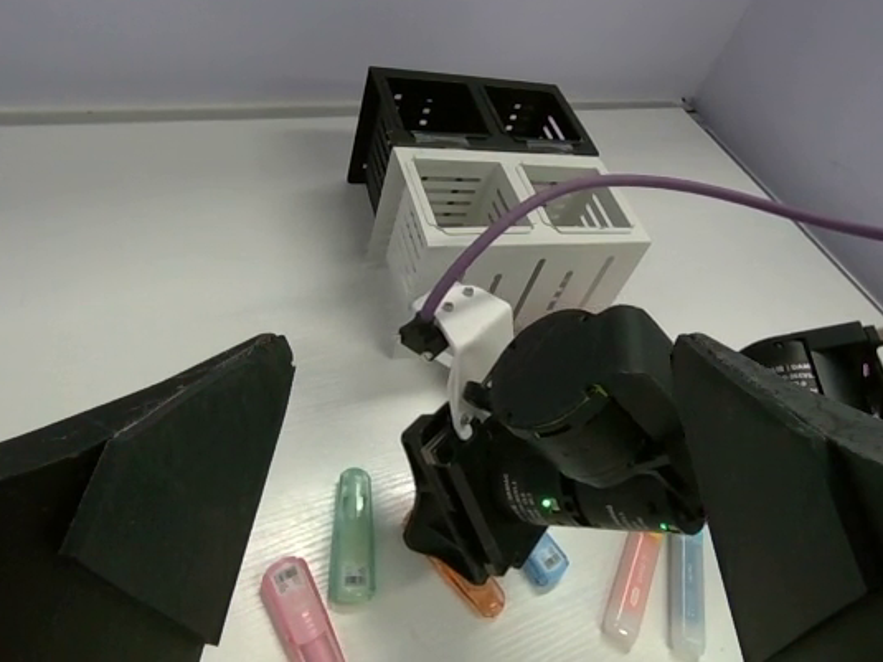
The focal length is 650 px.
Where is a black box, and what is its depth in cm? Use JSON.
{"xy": [479, 124], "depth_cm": 56.7}
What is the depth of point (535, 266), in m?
0.480
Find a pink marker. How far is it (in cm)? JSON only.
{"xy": [289, 588], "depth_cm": 37.0}
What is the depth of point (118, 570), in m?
0.085
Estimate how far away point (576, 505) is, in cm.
30.3
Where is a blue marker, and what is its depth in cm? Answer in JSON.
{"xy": [545, 567], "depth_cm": 42.8}
